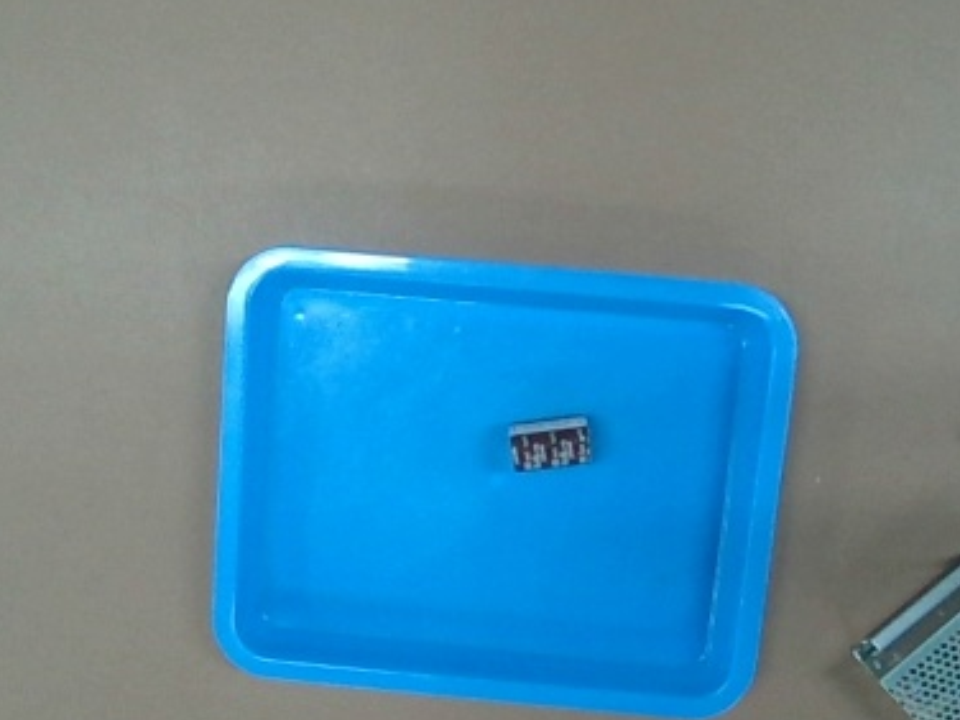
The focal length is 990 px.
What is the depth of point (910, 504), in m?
0.614
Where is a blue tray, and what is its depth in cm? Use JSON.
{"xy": [397, 557], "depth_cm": 62.6}
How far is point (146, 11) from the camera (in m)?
0.587
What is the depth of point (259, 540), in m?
0.616
